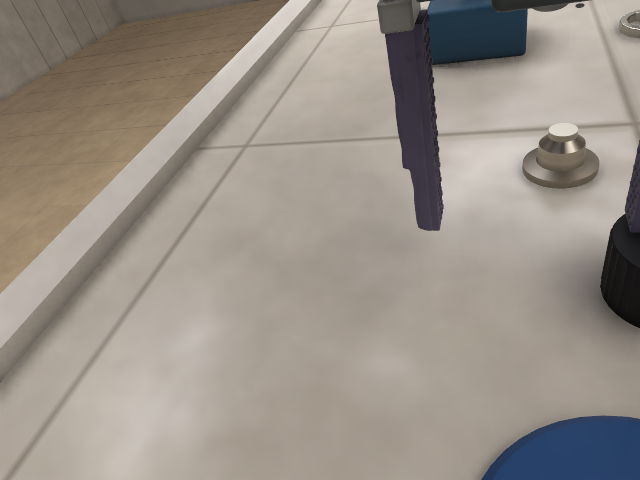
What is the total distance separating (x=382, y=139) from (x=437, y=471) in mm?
265

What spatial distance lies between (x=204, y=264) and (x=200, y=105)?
0.771 ft

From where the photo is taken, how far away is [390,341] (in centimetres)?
24.1

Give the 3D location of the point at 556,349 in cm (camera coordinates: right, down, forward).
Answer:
(10.5, 4.9, 21.8)

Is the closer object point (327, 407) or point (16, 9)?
point (327, 407)

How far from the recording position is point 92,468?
224 millimetres

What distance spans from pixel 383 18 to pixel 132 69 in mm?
4434

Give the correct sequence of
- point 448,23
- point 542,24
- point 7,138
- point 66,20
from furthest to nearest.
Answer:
point 66,20, point 7,138, point 542,24, point 448,23

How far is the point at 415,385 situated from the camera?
22.0 centimetres

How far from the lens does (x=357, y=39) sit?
0.59 m

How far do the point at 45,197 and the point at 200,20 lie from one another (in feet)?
9.81

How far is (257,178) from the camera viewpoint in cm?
39.0

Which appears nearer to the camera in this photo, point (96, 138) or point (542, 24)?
point (542, 24)

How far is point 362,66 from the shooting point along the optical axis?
1.700 feet

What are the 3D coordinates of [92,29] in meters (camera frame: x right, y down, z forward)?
(-2.393, -2.214, 5.164)

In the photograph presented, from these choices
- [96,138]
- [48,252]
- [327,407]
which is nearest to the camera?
[327,407]

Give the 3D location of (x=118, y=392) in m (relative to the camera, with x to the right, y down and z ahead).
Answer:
(-0.105, 0.079, 0.255)

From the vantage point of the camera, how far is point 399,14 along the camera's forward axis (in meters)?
0.18

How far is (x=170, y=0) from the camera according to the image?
17.153 feet

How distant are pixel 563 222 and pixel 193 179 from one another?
0.923ft

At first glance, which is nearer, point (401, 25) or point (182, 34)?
point (401, 25)

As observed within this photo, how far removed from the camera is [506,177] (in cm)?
32.0

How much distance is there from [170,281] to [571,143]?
0.857 ft
